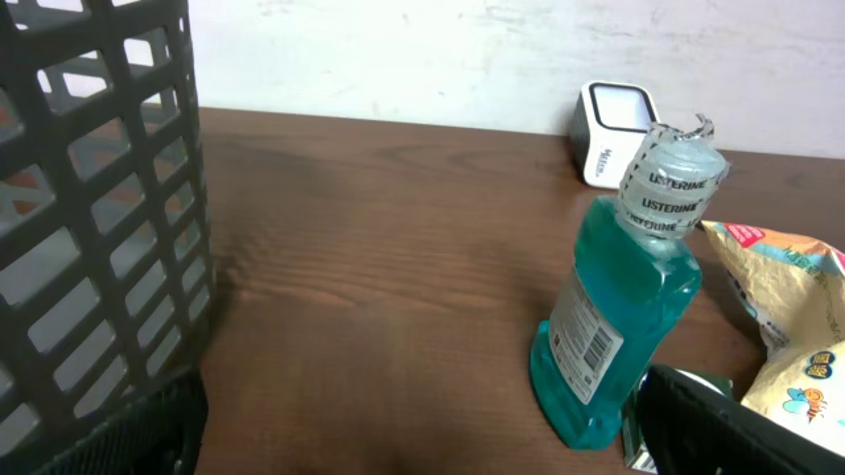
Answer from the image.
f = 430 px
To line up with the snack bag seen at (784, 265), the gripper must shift right.
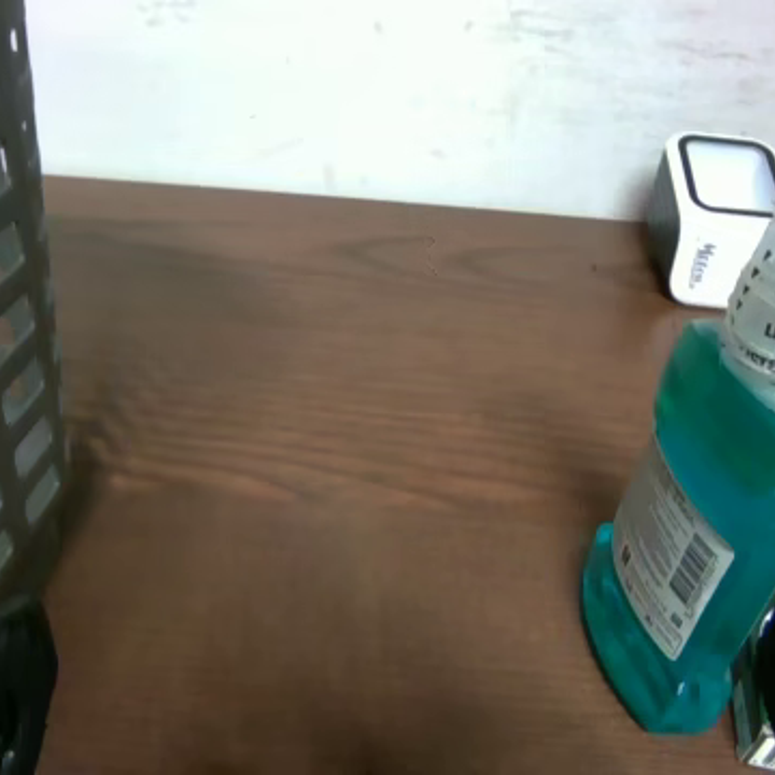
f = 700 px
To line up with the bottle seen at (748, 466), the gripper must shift right.
